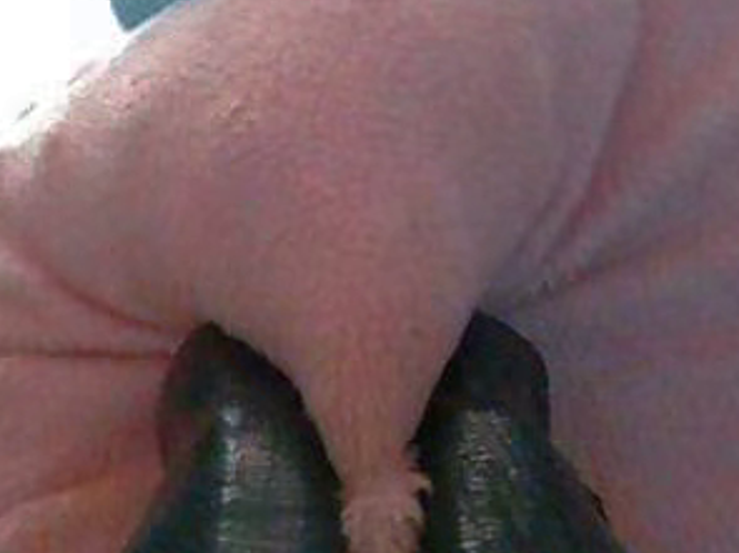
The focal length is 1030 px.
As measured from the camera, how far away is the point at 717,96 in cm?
11.0

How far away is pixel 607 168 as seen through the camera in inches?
4.12

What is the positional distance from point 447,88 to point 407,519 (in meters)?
0.039

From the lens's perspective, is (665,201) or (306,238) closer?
(306,238)

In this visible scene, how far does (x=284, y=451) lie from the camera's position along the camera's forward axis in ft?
0.219

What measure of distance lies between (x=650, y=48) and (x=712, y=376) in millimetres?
36

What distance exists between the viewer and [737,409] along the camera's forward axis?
97 millimetres

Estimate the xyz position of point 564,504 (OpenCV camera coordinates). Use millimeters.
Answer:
(12, 14, 65)

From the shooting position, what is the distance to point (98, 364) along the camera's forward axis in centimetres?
10.9

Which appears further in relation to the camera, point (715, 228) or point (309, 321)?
point (715, 228)

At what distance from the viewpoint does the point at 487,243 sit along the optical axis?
0.283 ft

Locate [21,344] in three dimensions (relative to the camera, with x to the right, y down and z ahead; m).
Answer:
(-0.040, 0.008, 0.116)

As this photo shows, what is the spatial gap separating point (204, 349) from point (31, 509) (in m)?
0.032

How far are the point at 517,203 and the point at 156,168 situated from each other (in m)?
0.033

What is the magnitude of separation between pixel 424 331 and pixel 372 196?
12 millimetres

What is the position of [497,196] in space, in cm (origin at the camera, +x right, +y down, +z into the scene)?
(1.1, -0.7, 8.8)

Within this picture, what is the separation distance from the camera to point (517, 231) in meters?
0.093

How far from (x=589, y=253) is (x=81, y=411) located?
0.180ft

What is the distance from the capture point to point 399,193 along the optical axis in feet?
0.261

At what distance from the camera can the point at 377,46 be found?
0.089 m
